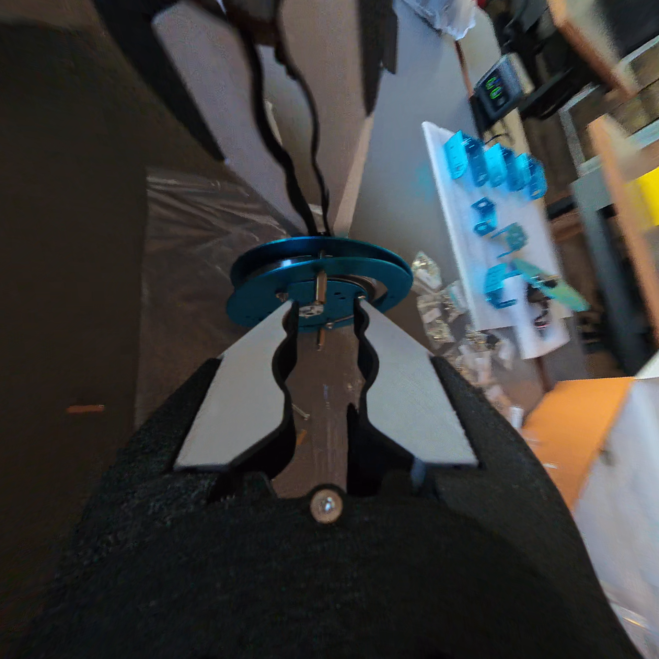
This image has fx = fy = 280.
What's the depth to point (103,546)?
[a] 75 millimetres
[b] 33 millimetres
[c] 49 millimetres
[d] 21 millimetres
c
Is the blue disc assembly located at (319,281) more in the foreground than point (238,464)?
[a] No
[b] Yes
a
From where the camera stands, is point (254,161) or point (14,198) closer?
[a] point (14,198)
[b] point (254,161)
b
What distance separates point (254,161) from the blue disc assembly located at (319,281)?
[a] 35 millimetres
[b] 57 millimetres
b
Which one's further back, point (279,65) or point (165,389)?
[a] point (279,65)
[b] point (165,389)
a
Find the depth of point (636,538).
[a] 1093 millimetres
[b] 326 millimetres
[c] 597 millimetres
b
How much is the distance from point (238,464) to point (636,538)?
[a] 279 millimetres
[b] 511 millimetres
b
